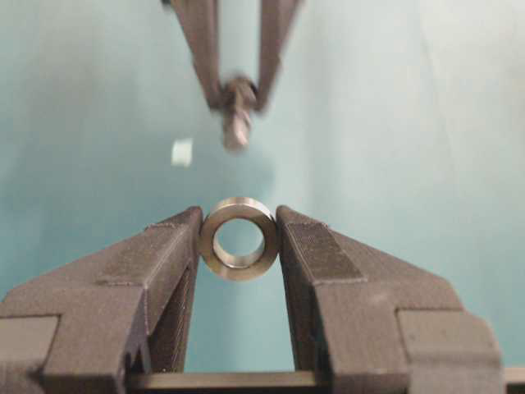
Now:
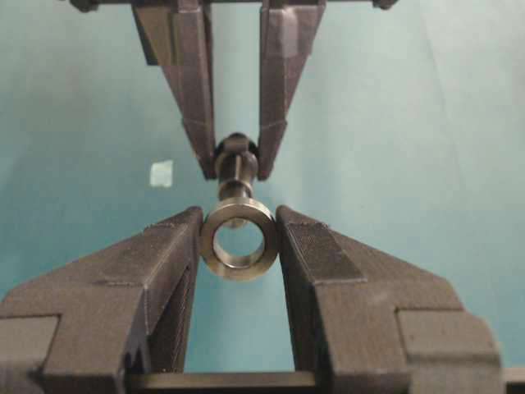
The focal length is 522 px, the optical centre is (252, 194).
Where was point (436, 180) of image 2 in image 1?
[427, 166]
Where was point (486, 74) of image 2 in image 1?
[474, 73]
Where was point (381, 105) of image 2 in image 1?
[377, 100]
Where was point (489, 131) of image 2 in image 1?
[475, 124]
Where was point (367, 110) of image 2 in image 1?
[365, 104]
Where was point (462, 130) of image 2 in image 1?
[450, 123]
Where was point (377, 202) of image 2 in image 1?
[373, 185]
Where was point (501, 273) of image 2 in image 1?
[485, 249]
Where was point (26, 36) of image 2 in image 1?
[55, 36]
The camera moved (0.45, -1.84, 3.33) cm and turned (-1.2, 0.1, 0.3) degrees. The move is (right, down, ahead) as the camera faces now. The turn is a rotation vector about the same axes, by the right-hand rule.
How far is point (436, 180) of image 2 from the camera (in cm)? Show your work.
Match in image 1: (427, 166)
Lens distortion: small
Corrected for the turn = (427, 166) rotated by (1.2, -0.1, -0.3) degrees = (426, 154)
Parallax in y = 154 − 180 = -26 px
Pixels from centre = 154 − 194 = -40 px
Depth = (focal length × move down − pixels from centre × move ahead) / parallax = (522 × (-1.84) − (-40) × 3.33) / (-26) = (-960.48 − (-133.2)) / (-26) = -827.28 / (-26) = 31.8 cm
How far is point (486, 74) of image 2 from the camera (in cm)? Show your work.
Match in image 1: (474, 73)
Lens distortion: small
Corrected for the turn = (474, 73) rotated by (1.2, -0.1, -0.3) degrees = (473, 60)
Parallax in y = 60 − 74 = -14 px
Pixels from centre = 60 − 194 = -134 px
Depth = (focal length × move down − pixels from centre × move ahead) / parallax = (522 × (-1.84) − (-134) × 3.33) / (-14) = (-960.48 − (-446.22)) / (-14) = -514.26 / (-14) = 36.7 cm
